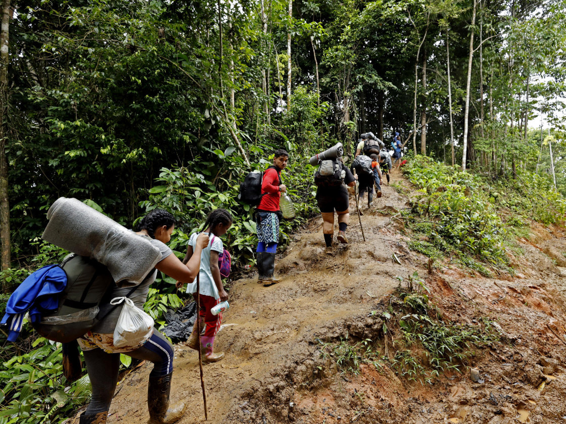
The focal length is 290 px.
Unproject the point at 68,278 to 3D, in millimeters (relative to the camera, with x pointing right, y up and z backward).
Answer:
(-1244, -386, -1725)

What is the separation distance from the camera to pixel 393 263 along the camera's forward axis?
455 centimetres

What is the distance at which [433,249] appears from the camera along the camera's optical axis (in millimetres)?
5251

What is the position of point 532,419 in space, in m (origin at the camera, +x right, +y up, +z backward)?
(2.06, -1.72, -2.38)

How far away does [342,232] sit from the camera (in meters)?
5.51

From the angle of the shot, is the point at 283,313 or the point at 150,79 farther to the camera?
the point at 150,79

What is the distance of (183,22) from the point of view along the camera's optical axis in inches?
237

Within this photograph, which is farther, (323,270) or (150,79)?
(150,79)

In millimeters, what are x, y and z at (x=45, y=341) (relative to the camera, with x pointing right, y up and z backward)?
(-3349, -1835, -4191)

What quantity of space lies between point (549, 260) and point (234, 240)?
745 centimetres

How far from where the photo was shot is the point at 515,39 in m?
11.8

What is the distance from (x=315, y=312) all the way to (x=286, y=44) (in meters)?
14.0

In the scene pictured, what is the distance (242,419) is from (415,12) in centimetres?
1827

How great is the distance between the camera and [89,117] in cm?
671

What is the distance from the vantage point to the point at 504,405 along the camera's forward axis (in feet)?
8.19

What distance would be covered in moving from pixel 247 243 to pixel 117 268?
408 cm

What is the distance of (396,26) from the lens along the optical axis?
1553cm

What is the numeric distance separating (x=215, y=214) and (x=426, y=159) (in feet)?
44.9

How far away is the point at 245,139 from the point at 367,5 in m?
10.6

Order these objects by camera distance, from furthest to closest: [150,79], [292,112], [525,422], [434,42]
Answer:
[434,42], [292,112], [150,79], [525,422]

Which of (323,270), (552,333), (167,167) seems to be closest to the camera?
(552,333)

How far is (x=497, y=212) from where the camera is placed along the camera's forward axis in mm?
9559

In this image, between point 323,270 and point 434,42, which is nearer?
point 323,270
